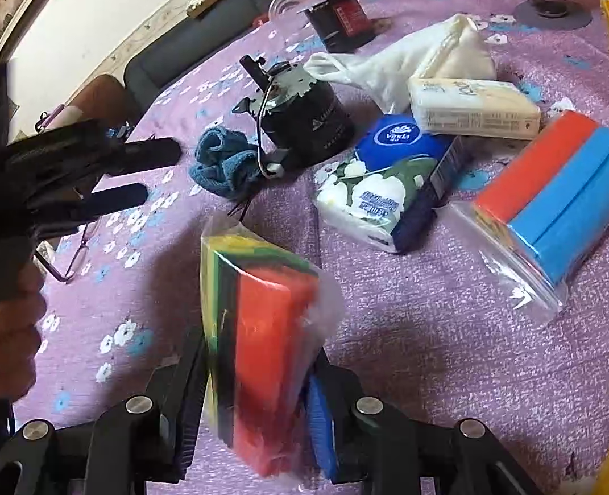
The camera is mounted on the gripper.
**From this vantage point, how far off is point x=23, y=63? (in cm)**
Roughly 145.5 cm.

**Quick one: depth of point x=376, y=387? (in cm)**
12.9 cm from the camera.

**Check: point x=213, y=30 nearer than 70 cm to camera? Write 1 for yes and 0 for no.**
0

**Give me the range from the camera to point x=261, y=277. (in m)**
Point x=261, y=277 sits about 0.094 m away.

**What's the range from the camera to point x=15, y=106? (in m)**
It's 1.682 m away.

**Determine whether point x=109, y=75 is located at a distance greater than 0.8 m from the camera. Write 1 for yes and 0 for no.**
1

